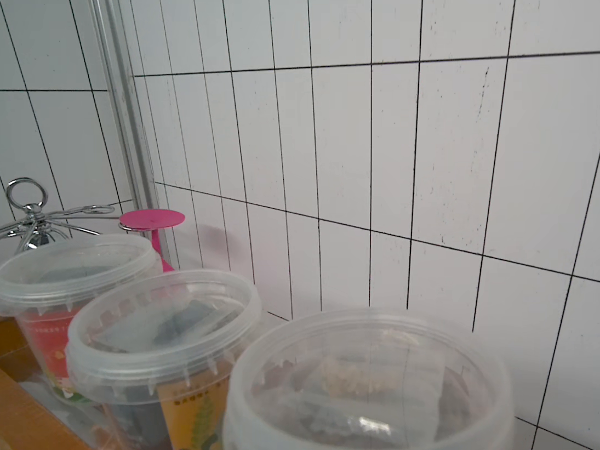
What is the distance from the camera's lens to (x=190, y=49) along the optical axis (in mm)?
558

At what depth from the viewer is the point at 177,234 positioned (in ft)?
2.390

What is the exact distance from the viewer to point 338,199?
17.27 inches

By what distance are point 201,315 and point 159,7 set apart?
0.545 metres

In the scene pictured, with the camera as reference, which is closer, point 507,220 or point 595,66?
point 595,66

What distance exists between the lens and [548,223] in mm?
281

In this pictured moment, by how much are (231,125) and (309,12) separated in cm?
18.7

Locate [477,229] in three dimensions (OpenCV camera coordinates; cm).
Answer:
(16.9, 0.3, 32.6)

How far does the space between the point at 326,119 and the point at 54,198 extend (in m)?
0.474

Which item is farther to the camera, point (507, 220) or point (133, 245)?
point (507, 220)

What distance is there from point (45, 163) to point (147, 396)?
624 mm

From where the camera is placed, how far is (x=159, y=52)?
0.612 meters

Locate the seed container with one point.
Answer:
[370, 417]

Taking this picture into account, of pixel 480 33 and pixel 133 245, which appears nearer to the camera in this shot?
pixel 133 245

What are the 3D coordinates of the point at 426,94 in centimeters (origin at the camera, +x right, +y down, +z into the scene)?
(11.8, -11.1, 33.4)

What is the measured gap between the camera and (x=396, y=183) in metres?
0.378

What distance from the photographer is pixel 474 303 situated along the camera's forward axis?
1.131 ft

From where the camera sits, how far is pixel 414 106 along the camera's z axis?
1.130 feet
